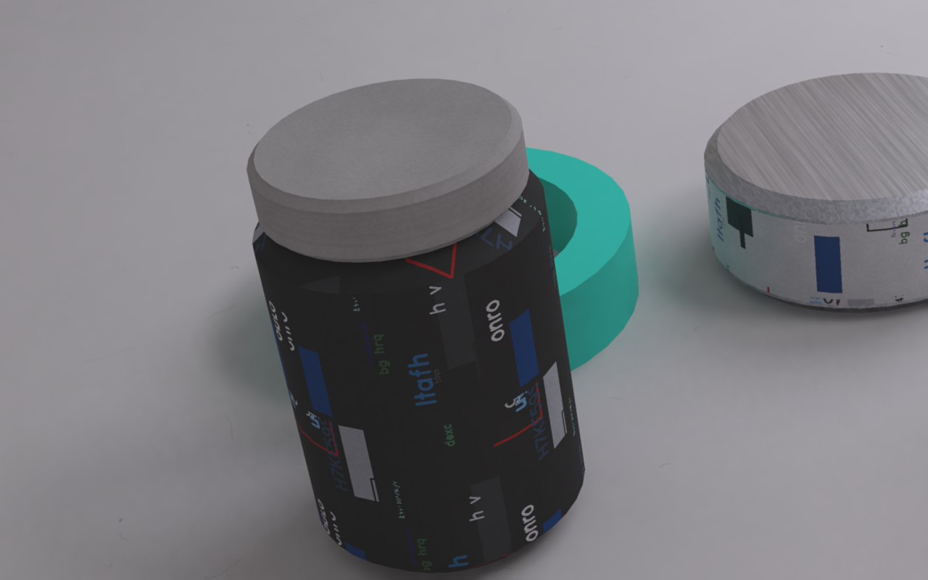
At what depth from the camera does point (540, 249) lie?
1.265ft

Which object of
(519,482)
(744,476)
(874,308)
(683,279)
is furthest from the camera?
(683,279)

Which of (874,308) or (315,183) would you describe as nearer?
(315,183)

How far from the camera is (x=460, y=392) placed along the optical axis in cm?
38.2

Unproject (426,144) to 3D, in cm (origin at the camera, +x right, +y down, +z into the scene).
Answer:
(-0.8, -3.1, 37.8)

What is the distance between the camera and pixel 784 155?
488 millimetres

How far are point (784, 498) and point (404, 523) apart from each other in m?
0.091

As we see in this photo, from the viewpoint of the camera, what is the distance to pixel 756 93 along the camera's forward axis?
60.3 centimetres

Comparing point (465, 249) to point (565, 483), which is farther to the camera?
point (565, 483)

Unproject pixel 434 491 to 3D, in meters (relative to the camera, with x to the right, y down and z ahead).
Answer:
(-0.007, 0.045, 0.393)

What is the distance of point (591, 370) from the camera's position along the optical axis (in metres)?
0.476

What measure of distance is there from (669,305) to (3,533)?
7.48 inches

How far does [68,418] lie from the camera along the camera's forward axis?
49.5 centimetres

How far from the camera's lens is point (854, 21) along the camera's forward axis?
64.1 centimetres

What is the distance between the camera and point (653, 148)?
58.0cm

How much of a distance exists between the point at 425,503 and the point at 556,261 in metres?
0.107

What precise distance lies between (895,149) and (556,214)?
0.101 meters

